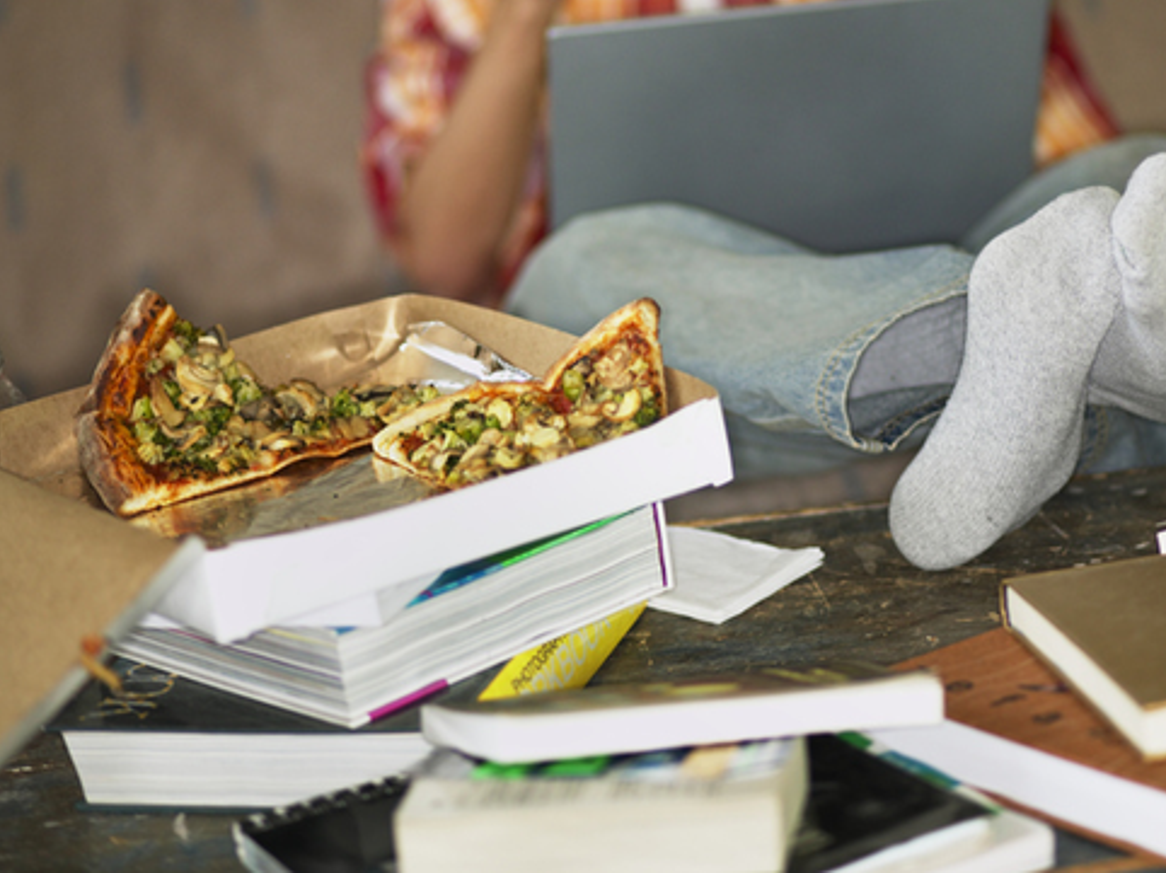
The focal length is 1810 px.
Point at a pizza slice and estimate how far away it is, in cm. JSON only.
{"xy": [206, 412], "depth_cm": 96.3}
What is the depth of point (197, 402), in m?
0.965
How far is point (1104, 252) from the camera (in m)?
0.973
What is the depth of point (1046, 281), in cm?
98.1
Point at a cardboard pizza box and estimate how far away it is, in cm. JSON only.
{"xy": [122, 571], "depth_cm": 73.5}
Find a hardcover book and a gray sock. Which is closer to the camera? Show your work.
Hardcover book: pixel (274, 741), depth ≈ 81.6 cm
Gray sock: pixel (1012, 385), depth ≈ 100.0 cm
Comparison: 81.6 < 100.0
Closer to the camera: hardcover book
